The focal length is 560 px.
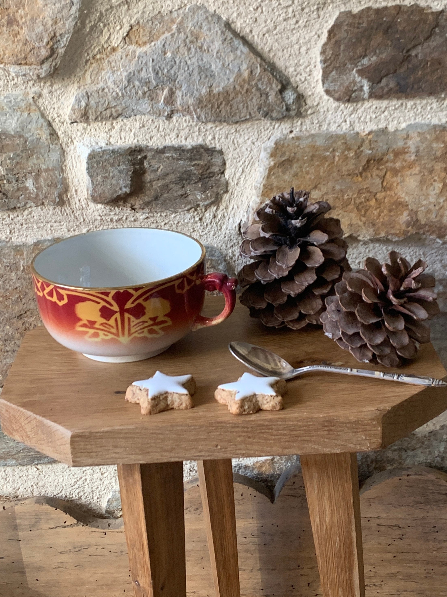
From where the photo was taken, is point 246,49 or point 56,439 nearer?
point 56,439

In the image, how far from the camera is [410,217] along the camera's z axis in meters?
0.60

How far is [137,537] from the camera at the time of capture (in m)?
0.46

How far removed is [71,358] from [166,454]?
5.9 inches

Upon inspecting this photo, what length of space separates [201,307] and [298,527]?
0.39 m

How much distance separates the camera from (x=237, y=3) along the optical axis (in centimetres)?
54

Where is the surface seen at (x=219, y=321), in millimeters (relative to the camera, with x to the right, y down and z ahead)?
(-4, 20, 486)

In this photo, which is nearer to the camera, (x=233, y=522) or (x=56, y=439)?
(x=56, y=439)

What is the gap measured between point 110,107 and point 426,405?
1.34 feet

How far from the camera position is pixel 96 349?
1.47 ft

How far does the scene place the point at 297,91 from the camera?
0.57 metres

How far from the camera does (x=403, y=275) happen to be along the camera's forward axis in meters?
0.46

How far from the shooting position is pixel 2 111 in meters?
0.56

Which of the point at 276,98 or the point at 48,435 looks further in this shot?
the point at 276,98

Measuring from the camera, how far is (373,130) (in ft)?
1.90

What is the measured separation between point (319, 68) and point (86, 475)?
0.56 m

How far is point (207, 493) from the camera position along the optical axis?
615 millimetres

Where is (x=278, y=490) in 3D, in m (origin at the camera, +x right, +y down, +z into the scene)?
(0.07, 0.25, 0.71)

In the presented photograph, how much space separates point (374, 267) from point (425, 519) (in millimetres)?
413

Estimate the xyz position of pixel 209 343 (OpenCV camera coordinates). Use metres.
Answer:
(-0.01, 0.04, 0.50)

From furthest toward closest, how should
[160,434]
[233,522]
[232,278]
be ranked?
[233,522]
[232,278]
[160,434]

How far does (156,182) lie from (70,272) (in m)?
0.14

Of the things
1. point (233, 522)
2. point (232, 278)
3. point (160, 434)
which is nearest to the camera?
point (160, 434)
